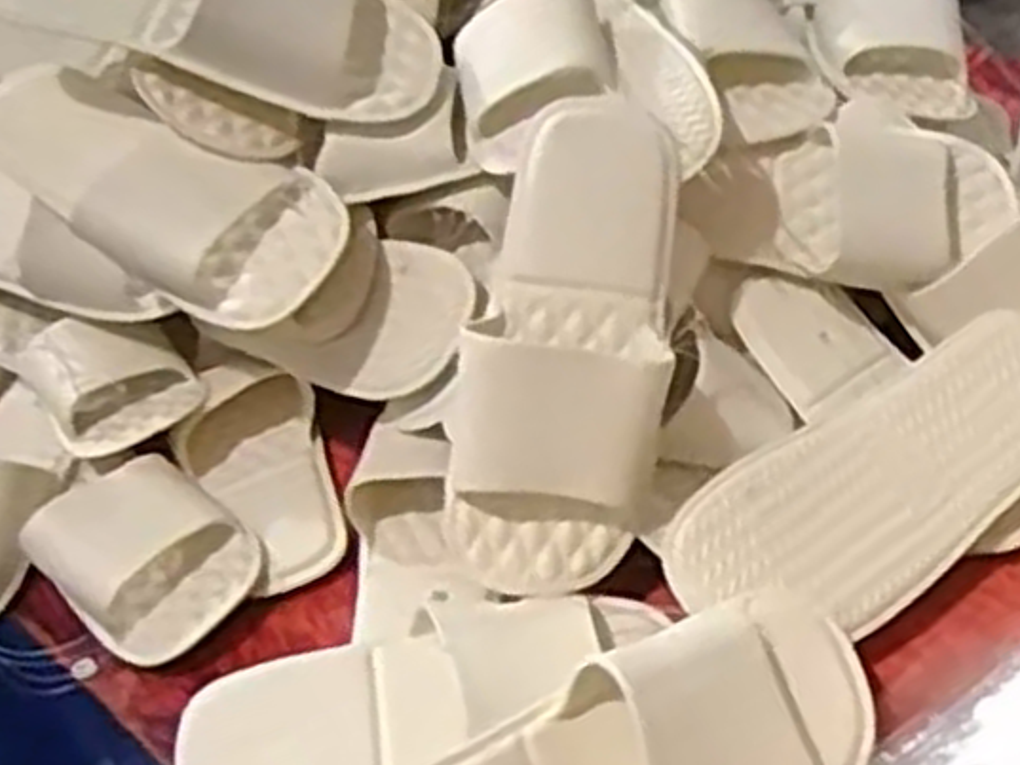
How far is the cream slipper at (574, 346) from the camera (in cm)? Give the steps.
Edges: (620, 94), (514, 597)
Physical size across the line of sight ≈ 28.6 cm
Apparent size = sqrt((620 - 514)^2 + (597 - 94)^2) = 514 px
Focal length ≈ 1350 px
Distance = focal length * physical size / apparent size = 1350 * 28.6 / 514 = 75.1 cm
